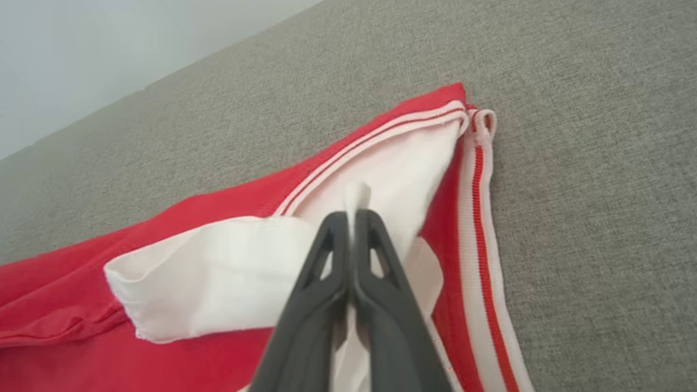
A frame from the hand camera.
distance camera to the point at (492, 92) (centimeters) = 19
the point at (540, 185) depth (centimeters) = 16
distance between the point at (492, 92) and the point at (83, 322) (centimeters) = 22
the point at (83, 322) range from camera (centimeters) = 21
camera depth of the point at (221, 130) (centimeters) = 28
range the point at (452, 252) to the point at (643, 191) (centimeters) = 7
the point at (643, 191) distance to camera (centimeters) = 14
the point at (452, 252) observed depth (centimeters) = 16
